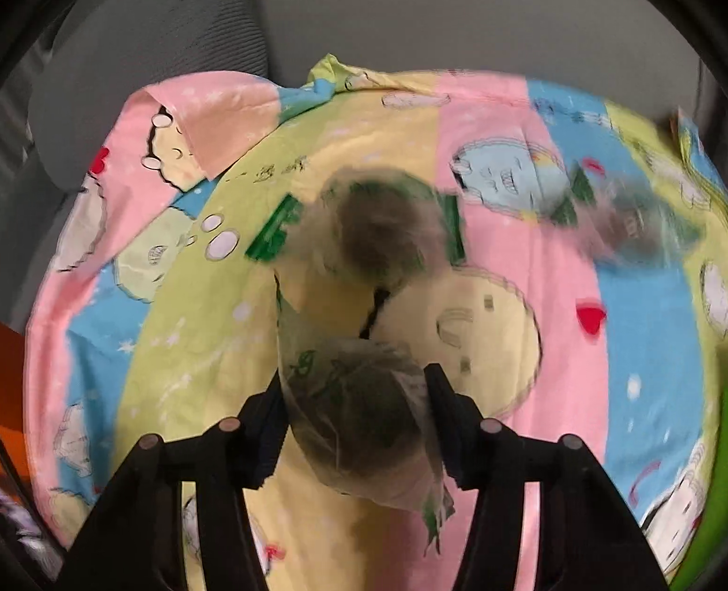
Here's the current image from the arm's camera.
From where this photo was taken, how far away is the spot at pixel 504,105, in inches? about 9.9 in
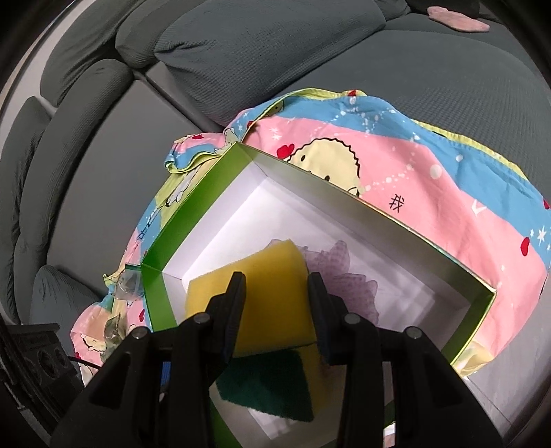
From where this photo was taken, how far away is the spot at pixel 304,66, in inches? about 15.6 in
